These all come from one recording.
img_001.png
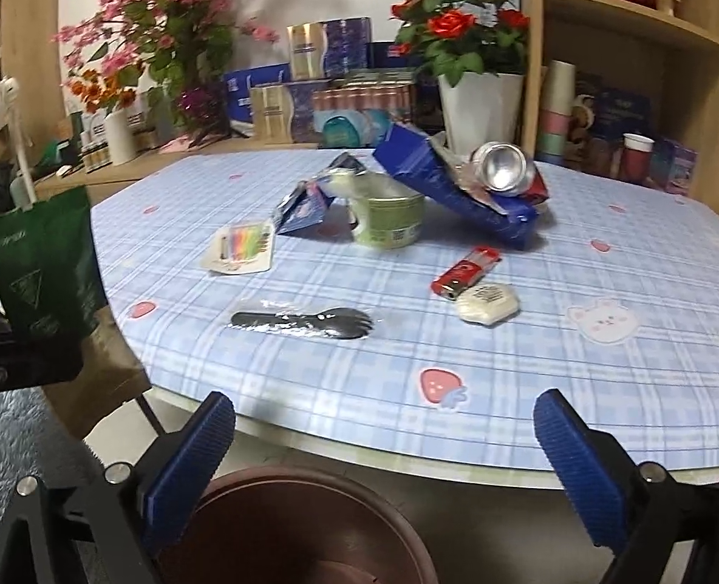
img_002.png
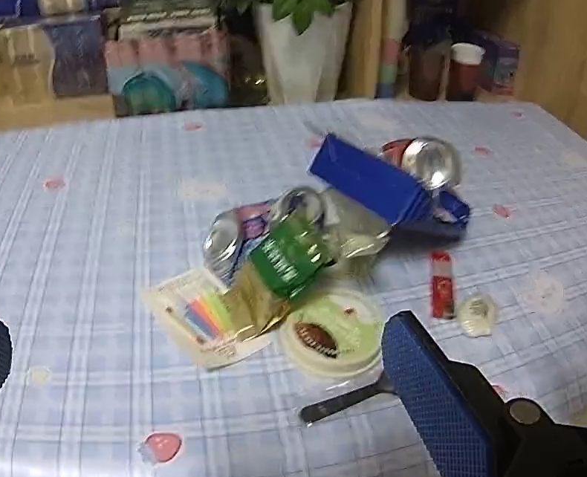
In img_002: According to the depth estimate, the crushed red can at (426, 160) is 46.2 cm from the camera.
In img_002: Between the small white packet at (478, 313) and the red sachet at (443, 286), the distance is 4.7 cm.
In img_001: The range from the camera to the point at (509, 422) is 19.0 cm.
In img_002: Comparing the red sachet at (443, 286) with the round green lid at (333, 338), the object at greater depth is the red sachet.
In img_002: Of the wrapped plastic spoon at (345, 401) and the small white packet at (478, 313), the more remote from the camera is the small white packet.
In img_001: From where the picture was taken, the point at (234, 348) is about 25.0 cm away.
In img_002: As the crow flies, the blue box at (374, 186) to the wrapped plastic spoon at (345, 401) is 17.9 cm.
